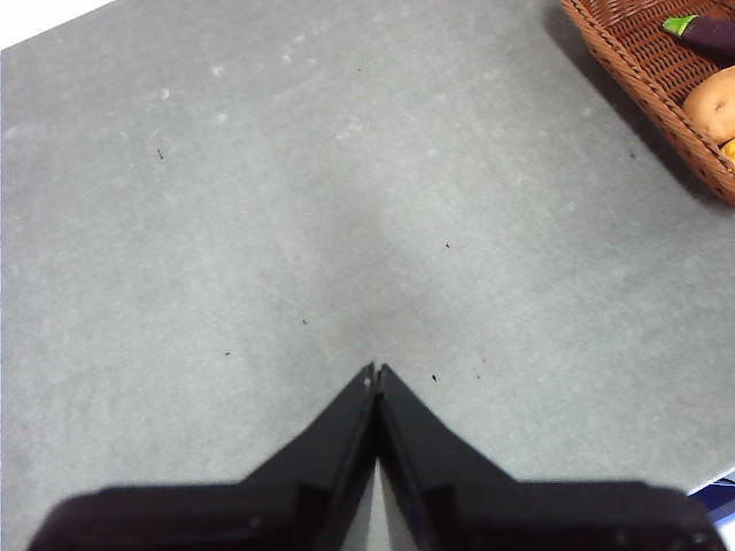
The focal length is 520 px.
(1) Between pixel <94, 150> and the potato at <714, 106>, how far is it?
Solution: About 611 mm apart.
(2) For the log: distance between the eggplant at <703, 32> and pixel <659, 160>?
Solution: Roughly 136 mm.
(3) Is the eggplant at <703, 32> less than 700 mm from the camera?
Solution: yes
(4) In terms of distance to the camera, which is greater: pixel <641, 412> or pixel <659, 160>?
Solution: Probably pixel <659, 160>.
